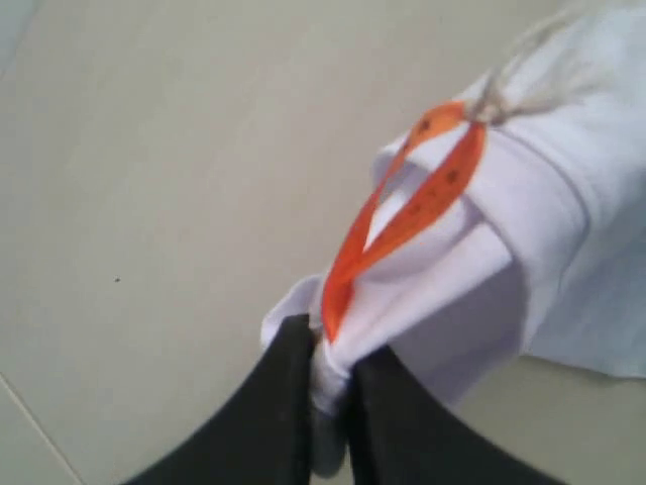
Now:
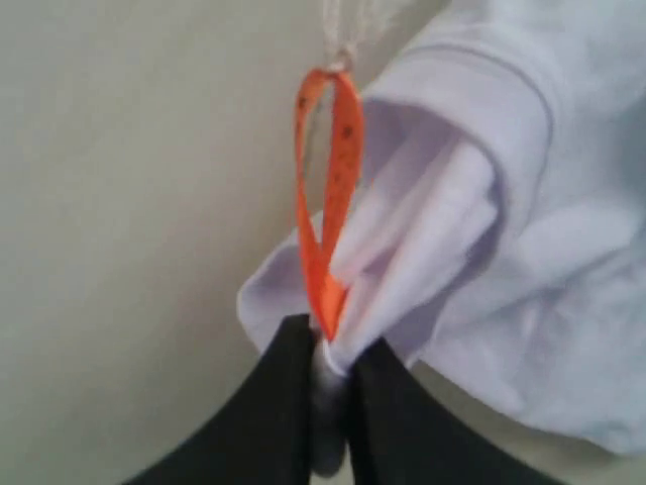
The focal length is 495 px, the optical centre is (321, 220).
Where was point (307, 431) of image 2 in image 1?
on the gripper
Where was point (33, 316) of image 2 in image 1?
[237, 338]
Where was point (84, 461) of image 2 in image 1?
hidden
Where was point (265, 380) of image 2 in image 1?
on the gripper
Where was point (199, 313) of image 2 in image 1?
hidden
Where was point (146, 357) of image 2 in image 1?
hidden
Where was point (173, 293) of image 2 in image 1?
hidden
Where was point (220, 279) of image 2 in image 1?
hidden
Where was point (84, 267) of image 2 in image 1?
[266, 303]
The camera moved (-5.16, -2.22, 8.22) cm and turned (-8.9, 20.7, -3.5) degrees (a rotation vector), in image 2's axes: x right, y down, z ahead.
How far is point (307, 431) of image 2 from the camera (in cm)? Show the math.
Match in image 1: it moves with the camera, so can't triangulate
Estimated depth ≈ 7.0 cm
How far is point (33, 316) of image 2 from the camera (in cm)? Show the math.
Match in image 1: (237, 338)
Lens distortion: small
Corrected for the turn = (237, 338) rotated by (8.9, -20.7, 3.5) degrees = (30, 257)
Disparity in y = 257 - 316 = -59 px
Pixels from centre = 257 - 220 = 37 px
Depth = (focal length * move down - pixels from centre * move ahead) / disparity = (495 * (-2.22) - 37 * 8.22) / (-59) = (-1098.9 - 304.14) / (-59) = -1403.04 / (-59) = 23.8 cm
